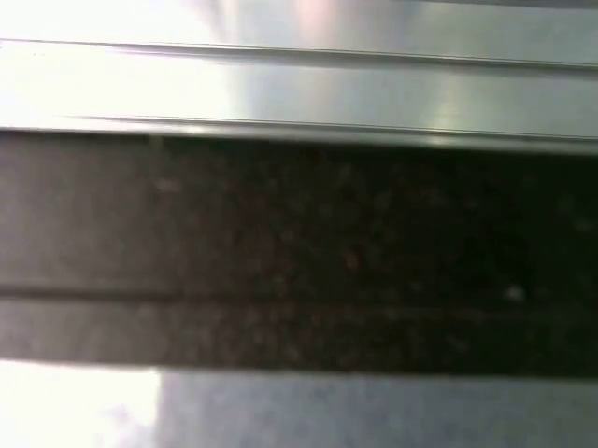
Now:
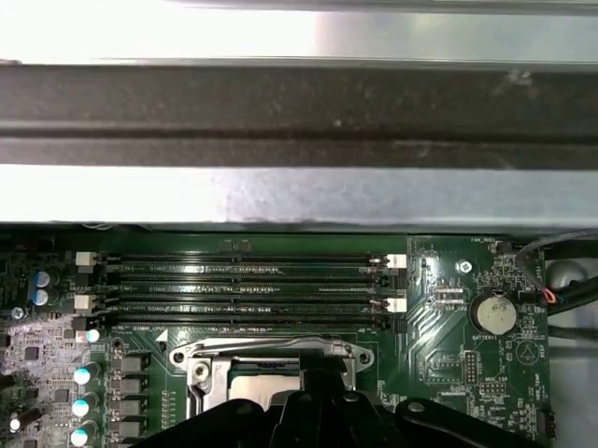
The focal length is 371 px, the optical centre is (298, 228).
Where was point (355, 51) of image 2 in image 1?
[380, 45]
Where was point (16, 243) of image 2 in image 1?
out of view
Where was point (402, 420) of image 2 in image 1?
out of view
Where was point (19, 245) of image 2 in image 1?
out of view
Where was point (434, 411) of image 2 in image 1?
out of view
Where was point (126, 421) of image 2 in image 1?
out of view
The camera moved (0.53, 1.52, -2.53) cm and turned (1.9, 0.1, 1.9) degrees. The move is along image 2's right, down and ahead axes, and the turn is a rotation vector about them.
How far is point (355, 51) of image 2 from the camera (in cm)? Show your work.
In image 1: (380, 45)
Lens distortion: small
With the camera's turn undone = (380, 45) rotated by (-1.9, -0.1, -1.9) degrees = (372, 58)
Disparity in x = 372 - 355 = 17 px
Pixels from centre = 372 - 298 = 74 px
Depth = (focal length * move right - pixels from centre * move ahead) / disparity = (371 * 0.53 - 74 * (-2.53)) / 17 = (196.63 - (-187.22)) / 17 = 383.85 / 17 = 22.6 cm
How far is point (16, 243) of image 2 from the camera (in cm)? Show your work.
In image 1: out of view, so can't triangulate
Depth ≈ 18.9 cm
